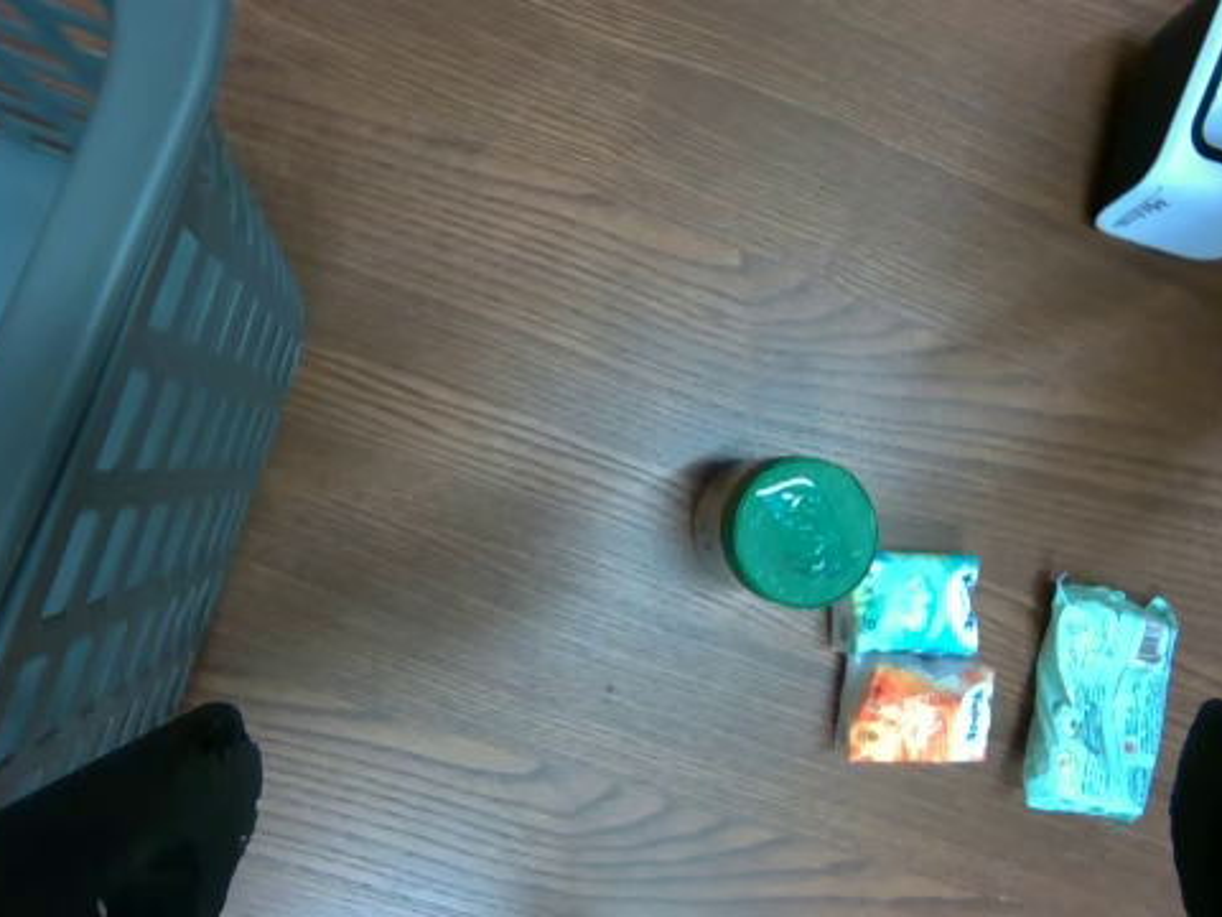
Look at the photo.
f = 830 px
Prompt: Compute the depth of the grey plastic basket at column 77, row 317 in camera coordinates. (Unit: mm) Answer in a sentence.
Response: The distance between the lens and the grey plastic basket at column 77, row 317 is 134 mm.

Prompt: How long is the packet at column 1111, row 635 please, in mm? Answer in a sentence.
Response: Lengthwise, the packet at column 1111, row 635 comes in at around 118 mm.

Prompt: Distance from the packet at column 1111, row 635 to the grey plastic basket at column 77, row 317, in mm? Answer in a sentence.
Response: A straight line from the grey plastic basket at column 77, row 317 to the packet at column 1111, row 635 would be 475 mm long.

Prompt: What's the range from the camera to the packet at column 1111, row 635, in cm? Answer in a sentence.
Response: In camera coordinates, the packet at column 1111, row 635 has a depth of 44 cm.

